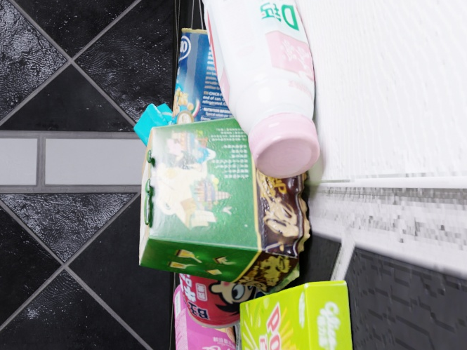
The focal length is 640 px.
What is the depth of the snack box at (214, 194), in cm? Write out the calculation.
Opposite edges: (224, 118), (224, 281)
Real span: about 11.8 cm
Apparent span = 281 - 118 = 163 px
Depth = focal length * real span / apparent span = 640 * 11.8 / 163 = 46.3 cm
